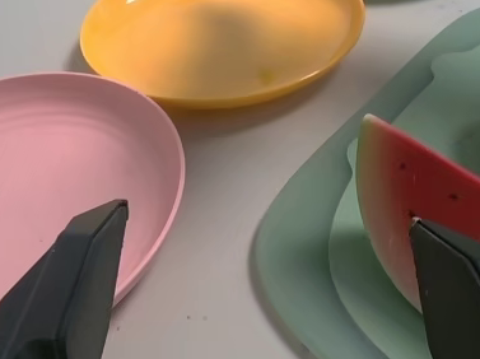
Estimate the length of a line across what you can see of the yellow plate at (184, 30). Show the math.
Actual size ≈ 19.1 cm
Edges: (82, 30), (360, 30)
Size in the image = 360 - 82 = 278 px
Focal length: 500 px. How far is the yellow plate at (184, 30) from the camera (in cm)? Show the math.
Distance = focal length * actual size / size in the image = 500 * 19.1 / 278 = 34.4 cm
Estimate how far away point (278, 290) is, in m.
0.218
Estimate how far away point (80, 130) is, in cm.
29.8
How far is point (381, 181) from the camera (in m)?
0.186
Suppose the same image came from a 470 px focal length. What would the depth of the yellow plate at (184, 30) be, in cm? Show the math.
Distance = focal length * actual size / size in the image = 470 * 19.1 / 278 = 32.3 cm
